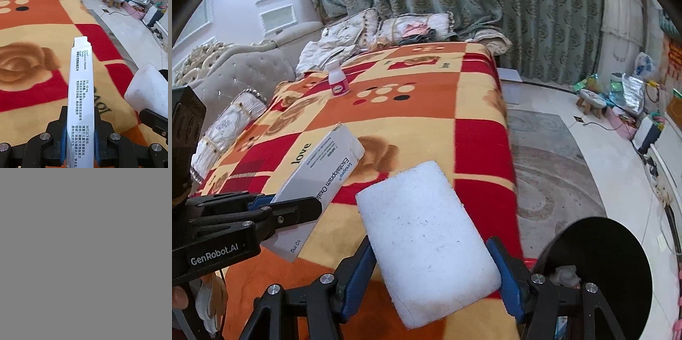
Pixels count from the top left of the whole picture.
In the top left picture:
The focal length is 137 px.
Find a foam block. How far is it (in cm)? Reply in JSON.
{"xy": [152, 93], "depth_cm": 13.3}
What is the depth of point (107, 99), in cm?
21.9
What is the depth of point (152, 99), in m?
0.131
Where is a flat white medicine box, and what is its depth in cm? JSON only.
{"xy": [81, 93], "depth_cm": 10.5}
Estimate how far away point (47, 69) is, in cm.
22.3
